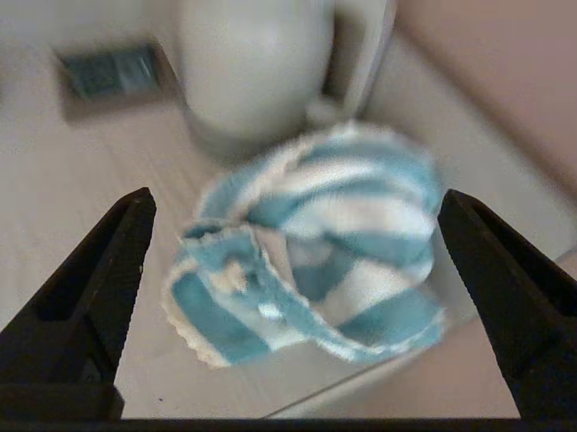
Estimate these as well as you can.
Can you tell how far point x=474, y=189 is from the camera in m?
0.276
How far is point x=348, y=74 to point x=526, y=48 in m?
0.129
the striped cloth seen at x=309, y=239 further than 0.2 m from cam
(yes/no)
yes
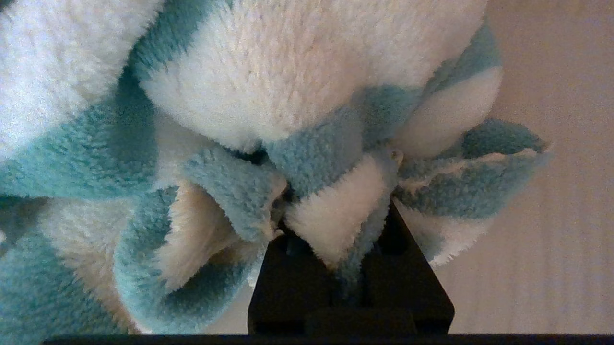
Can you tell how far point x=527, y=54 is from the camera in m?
0.136
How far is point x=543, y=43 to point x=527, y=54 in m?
0.008
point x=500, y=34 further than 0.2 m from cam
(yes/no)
no
